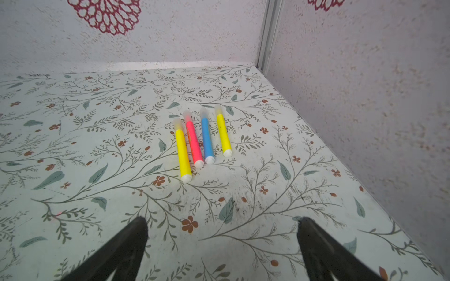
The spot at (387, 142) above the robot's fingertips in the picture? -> yes
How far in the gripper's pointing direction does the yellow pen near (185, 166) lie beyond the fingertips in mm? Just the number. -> 128
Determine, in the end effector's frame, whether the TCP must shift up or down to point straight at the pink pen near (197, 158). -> down
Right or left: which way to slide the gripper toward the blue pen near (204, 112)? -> left
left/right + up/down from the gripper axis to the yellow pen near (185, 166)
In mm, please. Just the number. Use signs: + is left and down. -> 54, 54
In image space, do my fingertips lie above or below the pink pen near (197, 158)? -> below
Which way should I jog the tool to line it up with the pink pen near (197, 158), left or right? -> left
